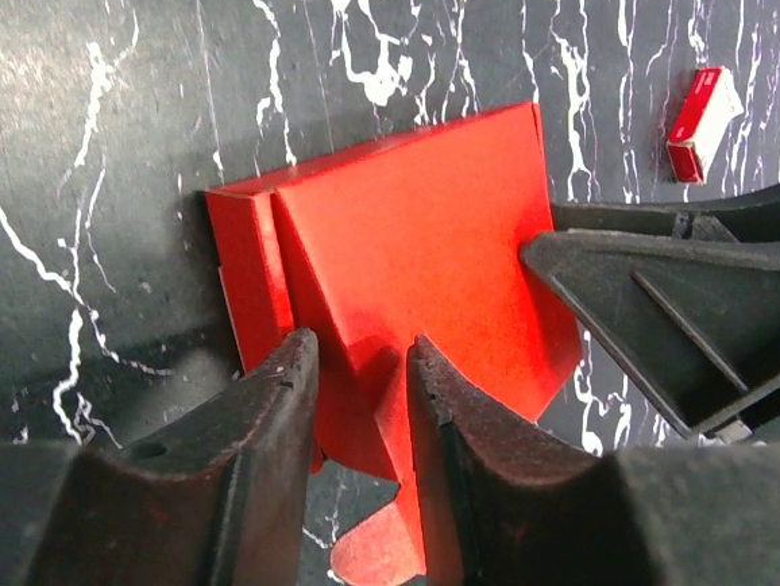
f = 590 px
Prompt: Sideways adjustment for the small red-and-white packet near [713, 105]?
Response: 22.1cm right

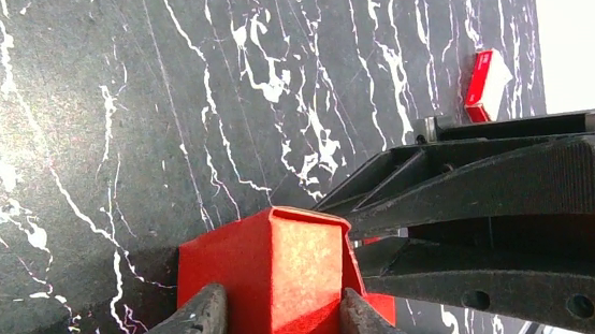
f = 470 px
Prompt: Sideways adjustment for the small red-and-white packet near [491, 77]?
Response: 19.0cm right

